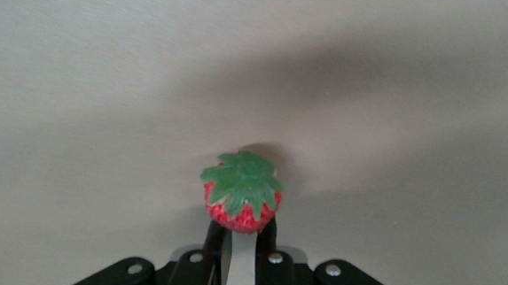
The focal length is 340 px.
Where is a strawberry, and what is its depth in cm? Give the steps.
Pixel: (242, 187)
Edge pixels: (236, 153), (250, 233)
Span in the image = sqrt((250 - 236)^2 + (233 - 153)^2) = 81 px
True span: about 3.5 cm
Distance = focal length * true span / span in the image = 340 * 3.5 / 81 = 14.7 cm
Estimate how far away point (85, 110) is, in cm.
15.8
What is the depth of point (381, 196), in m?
0.162
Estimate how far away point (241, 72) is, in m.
0.150
